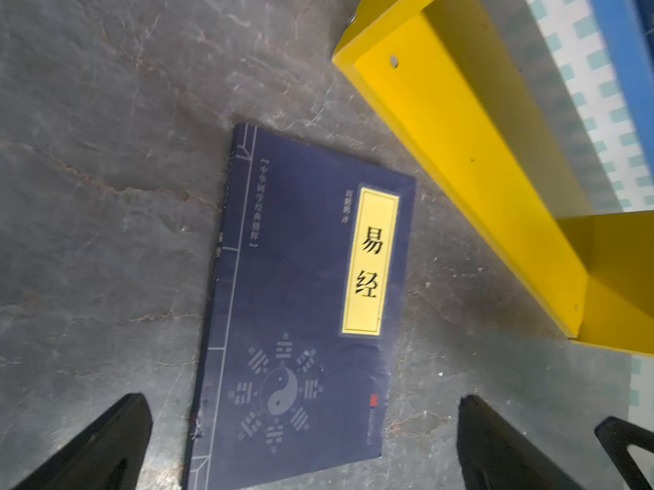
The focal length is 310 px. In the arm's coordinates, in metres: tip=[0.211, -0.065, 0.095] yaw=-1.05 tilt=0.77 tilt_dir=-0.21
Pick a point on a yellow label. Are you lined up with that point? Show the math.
Yellow label: pixel (377, 205)
Where the gripper would land if lowered straight down: (209, 350)
Offset right in the image ≈ 0.110 m
Offset up in the image ≈ 0.080 m
Image right, in the arm's axes = (cos(yaw), sin(yaw)) = (cos(-1.05), sin(-1.05)) = (0.498, -0.867)
Image up, in the arm's axes = (-sin(yaw), cos(yaw)) = (0.867, 0.498)
Move = offset right × image right + offset up × image up = 0.110 × (0.498, -0.867) + 0.080 × (0.867, 0.498) = (0.124, -0.056) m
New position = tip + move = (0.211, -0.065) + (0.124, -0.056) = (0.335, -0.121) m
Length of the move = √(0.124² + (-0.056)²) = 0.136 m
Lined up (within 0.02 m)? 0.136 ≥ 0.02, so no
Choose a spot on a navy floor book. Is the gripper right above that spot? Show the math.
Navy floor book: pixel (311, 252)
Where the gripper would land if lowered straight down: (209, 350)
Offset right in the image ≈ 0.062 m
Offset up in the image ≈ 0.048 m
Image right, in the arm's axes = (cos(yaw), sin(yaw)) = (cos(-1.05), sin(-1.05)) = (0.498, -0.867)
Image up, in the arm's axes = (-sin(yaw), cos(yaw)) = (0.867, 0.498)
Move = offset right × image right + offset up × image up = 0.062 × (0.498, -0.867) + 0.048 × (0.867, 0.498) = (0.072, -0.030) m
New position = tip + move = (0.211, -0.065) + (0.072, -0.030) = (0.283, -0.095) m
Length of the move = √(0.072² + (-0.030)²) = 0.078 m
Lined up (within 0.02 m)? 0.078 ≥ 0.02, so no
